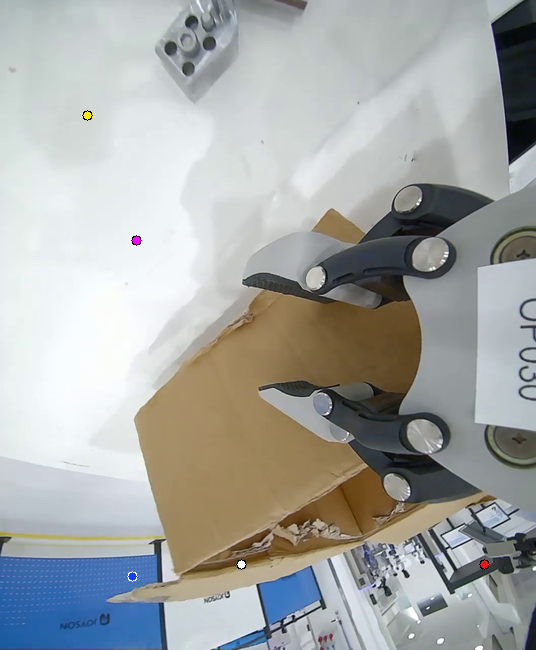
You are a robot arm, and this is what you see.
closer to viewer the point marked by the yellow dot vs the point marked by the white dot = point marked by the yellow dot
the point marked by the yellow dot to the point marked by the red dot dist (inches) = 69.3
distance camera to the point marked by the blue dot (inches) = 81.3
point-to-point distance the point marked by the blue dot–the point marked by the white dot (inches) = 116.9
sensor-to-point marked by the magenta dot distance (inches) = 6.5
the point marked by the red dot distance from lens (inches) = 36.8
